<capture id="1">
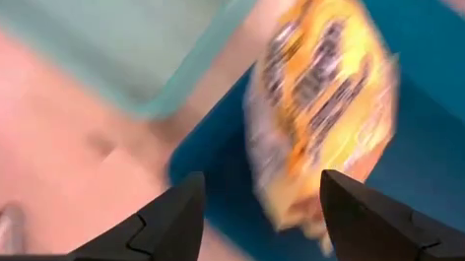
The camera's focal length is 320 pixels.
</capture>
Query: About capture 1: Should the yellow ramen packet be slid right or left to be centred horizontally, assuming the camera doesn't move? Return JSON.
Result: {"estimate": "left"}
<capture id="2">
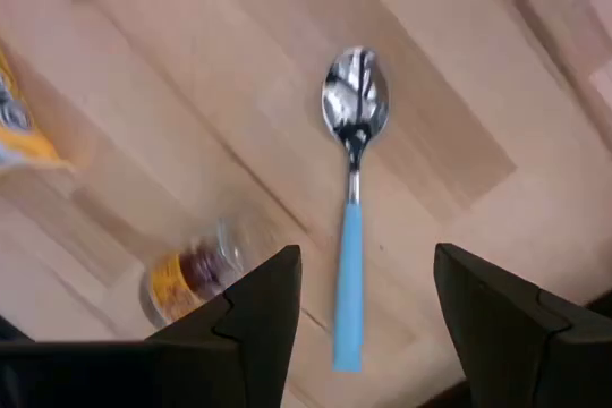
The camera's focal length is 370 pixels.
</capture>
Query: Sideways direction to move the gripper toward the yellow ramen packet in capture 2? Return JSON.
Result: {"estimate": "left"}
